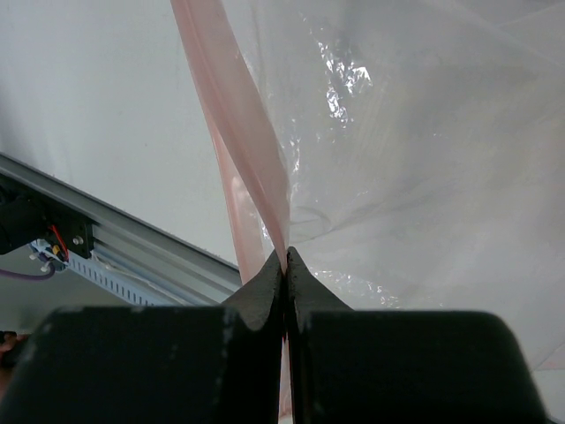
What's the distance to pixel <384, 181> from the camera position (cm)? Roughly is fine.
26 cm
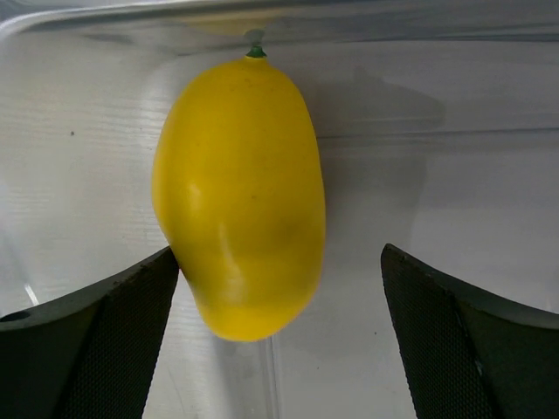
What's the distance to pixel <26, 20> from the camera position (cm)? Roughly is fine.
14 cm
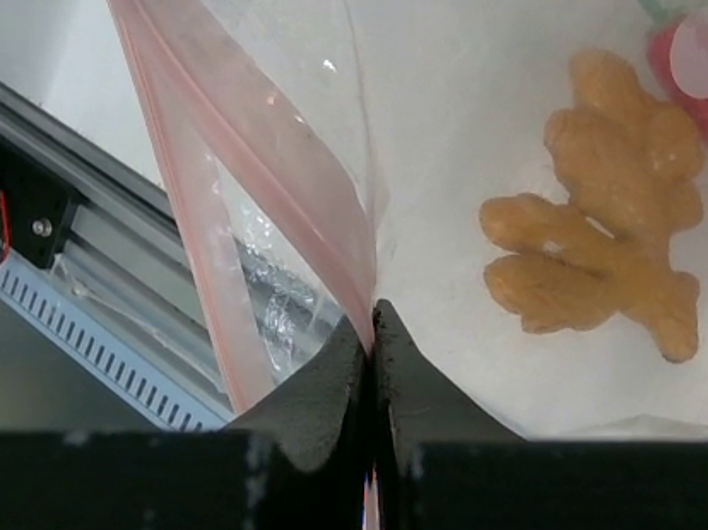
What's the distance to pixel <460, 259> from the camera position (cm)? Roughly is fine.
39 cm
